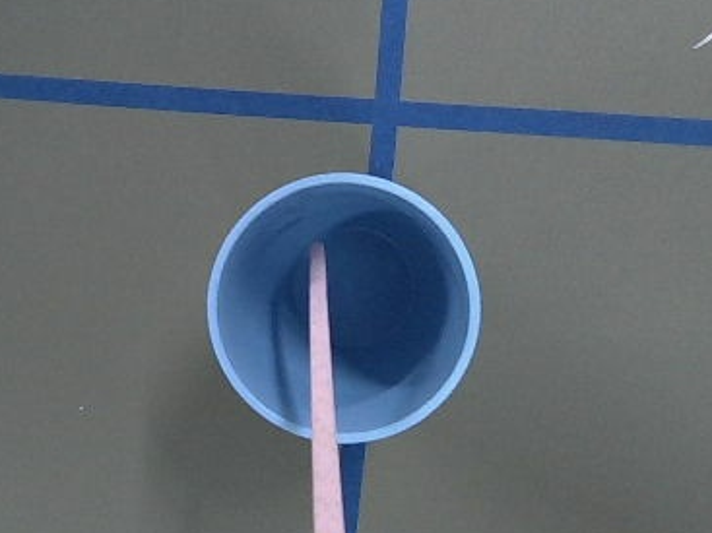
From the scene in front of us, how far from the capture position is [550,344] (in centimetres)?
36.5

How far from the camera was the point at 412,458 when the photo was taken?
369mm

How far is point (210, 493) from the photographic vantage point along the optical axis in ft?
1.219

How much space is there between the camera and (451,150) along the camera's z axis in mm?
362

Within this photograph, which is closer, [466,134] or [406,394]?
[406,394]

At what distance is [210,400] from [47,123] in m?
0.135

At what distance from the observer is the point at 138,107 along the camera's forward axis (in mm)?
365

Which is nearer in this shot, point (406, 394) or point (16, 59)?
point (406, 394)

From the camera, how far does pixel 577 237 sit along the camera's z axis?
1.188 ft

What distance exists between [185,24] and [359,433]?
192 mm

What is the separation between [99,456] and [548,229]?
0.681 ft

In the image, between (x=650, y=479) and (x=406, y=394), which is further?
(x=650, y=479)

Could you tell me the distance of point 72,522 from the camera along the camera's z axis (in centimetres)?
37.4

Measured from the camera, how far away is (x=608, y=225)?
1.186 feet

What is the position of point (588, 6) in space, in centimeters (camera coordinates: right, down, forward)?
(8.9, -10.0, 35.8)

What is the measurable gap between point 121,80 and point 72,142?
3.3cm

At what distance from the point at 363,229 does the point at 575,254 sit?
0.083 metres

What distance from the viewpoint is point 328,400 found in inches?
9.15

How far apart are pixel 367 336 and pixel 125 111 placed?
0.136m

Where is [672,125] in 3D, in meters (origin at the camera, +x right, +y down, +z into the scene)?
(0.120, -0.054, 0.359)

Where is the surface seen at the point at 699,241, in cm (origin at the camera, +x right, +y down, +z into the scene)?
(13.1, -0.9, 36.1)
